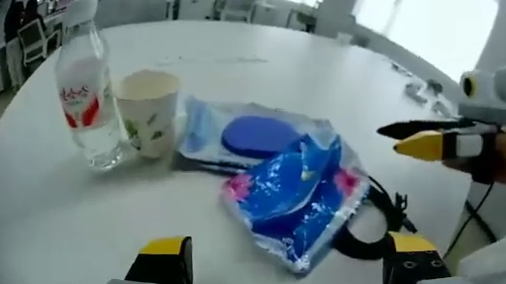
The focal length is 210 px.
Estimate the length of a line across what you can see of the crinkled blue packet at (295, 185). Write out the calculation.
Physical size ~ 10.0 cm
Edge pixels: (274, 157), (334, 235)
Size in the image = sqrt((334 - 274)**2 + (235 - 157)**2) = 98 px
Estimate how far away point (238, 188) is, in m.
0.19
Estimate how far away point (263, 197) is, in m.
0.18
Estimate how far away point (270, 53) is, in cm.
59.9
